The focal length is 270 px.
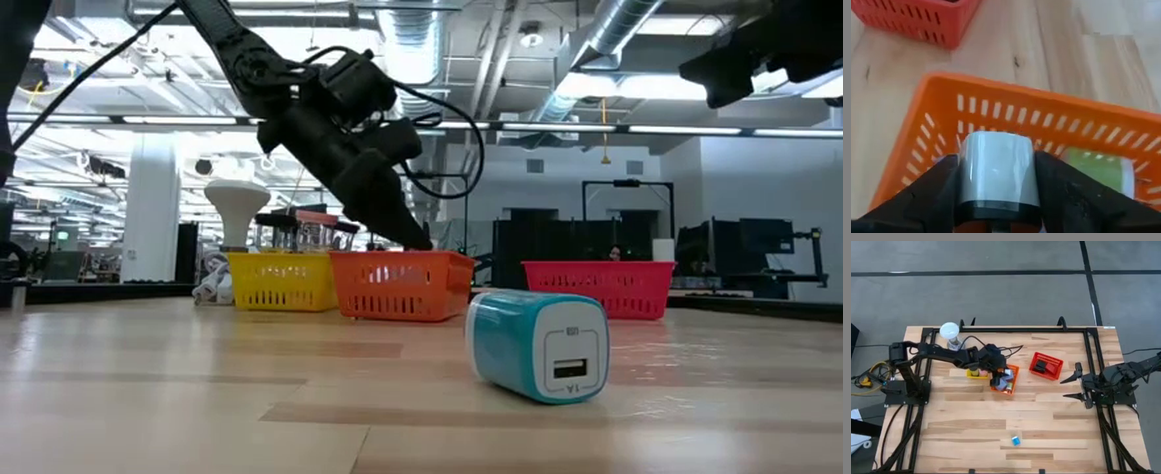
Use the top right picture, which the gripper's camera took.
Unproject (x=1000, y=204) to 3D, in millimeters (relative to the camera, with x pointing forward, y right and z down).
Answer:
(91, -2, 29)

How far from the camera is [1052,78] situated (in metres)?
0.217

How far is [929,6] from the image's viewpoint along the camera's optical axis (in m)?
0.168

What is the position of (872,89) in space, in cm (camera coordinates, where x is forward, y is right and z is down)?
(19.5, -10.2, -2.0)

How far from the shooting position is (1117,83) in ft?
0.722

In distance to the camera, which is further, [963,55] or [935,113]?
[963,55]

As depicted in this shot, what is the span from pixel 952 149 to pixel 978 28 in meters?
0.116

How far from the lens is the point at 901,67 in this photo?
0.208m

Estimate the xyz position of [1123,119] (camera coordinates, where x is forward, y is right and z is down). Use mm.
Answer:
(139, 57, 1)

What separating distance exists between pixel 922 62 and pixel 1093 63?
0.137 meters

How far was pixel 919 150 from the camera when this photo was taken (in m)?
0.135

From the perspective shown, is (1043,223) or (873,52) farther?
(873,52)

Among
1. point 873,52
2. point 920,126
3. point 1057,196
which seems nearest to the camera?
point 1057,196

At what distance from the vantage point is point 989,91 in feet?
0.456

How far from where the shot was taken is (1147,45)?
9.55 inches

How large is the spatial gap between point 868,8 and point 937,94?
0.106m

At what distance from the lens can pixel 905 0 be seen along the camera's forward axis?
0.549 feet

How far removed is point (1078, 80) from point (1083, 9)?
0.268 feet

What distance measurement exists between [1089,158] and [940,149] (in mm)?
85

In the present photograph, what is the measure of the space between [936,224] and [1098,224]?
0.124 ft

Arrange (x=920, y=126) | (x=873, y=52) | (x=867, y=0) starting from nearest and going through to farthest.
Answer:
1. (x=920, y=126)
2. (x=867, y=0)
3. (x=873, y=52)

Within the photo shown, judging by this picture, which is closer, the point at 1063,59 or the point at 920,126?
the point at 920,126

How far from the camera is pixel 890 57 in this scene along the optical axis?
0.693 ft
